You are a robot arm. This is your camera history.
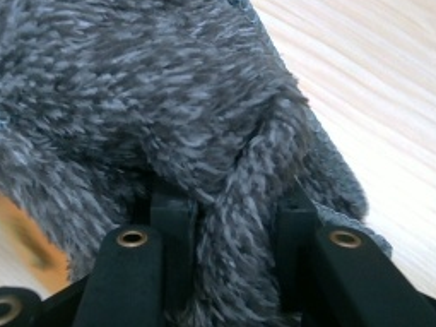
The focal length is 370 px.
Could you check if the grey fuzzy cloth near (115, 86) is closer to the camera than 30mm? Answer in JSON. {"result": false}
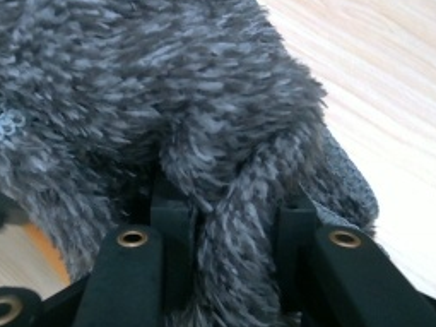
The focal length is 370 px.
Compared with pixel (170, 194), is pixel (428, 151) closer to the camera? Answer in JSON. {"result": false}
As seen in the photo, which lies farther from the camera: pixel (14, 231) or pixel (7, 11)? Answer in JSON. {"result": "pixel (14, 231)"}
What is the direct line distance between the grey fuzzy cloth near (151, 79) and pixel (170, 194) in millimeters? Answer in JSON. {"result_mm": 25}
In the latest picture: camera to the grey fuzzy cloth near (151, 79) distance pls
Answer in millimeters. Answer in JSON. {"result_mm": 75}
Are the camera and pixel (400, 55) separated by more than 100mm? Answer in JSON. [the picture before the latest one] {"result": true}
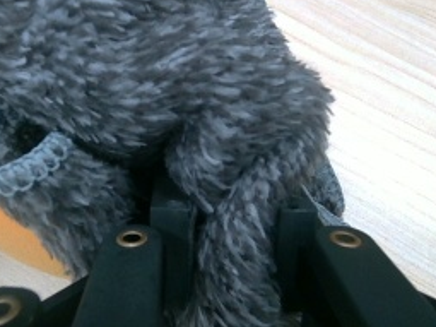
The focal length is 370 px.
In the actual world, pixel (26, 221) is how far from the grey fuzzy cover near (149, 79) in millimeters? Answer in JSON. {"result_mm": 40}
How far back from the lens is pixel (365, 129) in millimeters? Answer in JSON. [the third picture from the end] {"result_mm": 233}
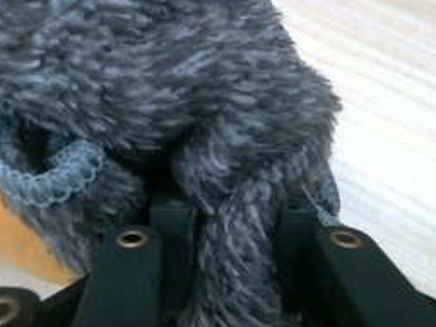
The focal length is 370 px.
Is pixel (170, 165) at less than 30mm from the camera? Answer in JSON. {"result": false}
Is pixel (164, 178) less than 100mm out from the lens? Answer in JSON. {"result": true}
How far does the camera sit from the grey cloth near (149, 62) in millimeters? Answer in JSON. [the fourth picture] {"result_mm": 71}
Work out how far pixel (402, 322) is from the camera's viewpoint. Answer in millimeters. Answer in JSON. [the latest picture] {"result_mm": 54}
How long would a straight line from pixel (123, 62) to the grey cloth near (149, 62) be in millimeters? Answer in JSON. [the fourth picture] {"result_mm": 5}
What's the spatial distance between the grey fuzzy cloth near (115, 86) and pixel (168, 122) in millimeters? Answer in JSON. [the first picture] {"result_mm": 13}
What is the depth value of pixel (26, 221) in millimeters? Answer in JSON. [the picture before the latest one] {"result_mm": 76}
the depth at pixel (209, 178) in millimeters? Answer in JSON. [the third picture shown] {"result_mm": 77}
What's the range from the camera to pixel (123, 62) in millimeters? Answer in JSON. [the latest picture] {"result_mm": 70}
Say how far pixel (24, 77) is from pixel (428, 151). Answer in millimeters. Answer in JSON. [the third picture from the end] {"result_mm": 231}
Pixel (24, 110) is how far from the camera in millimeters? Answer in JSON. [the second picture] {"result_mm": 81}
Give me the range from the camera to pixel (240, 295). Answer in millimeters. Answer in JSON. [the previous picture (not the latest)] {"result_mm": 76}
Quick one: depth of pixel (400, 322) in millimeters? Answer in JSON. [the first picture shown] {"result_mm": 53}
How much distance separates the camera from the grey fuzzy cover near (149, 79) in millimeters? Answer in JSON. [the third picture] {"result_mm": 70}
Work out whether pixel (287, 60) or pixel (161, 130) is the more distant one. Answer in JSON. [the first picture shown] {"result": "pixel (287, 60)"}
